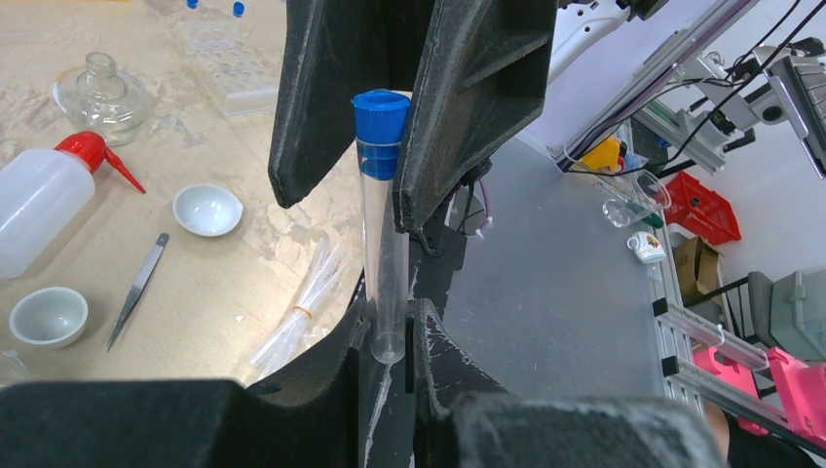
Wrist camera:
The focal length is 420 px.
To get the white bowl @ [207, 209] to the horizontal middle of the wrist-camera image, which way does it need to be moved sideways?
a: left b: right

b

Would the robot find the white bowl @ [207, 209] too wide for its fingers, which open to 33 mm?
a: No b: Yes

b

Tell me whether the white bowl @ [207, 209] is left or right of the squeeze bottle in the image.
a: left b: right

b

